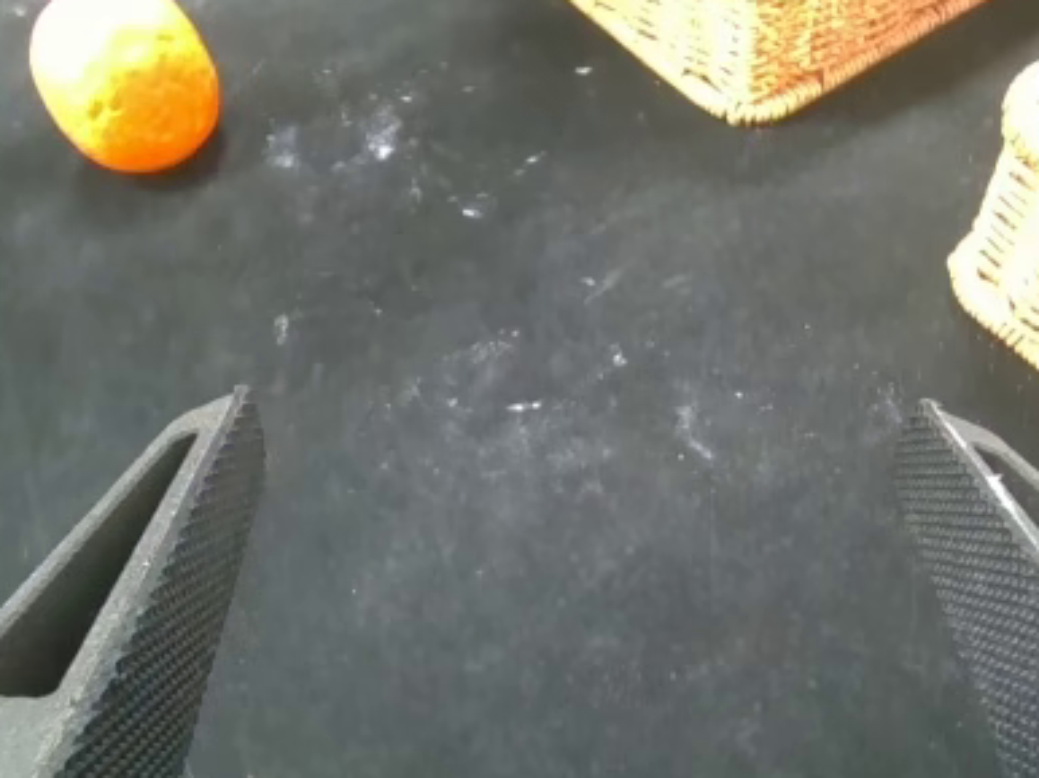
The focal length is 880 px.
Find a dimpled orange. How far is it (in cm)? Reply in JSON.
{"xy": [122, 65], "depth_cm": 34.9}
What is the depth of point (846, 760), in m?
0.222
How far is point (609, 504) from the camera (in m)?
0.272
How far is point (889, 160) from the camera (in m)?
0.323
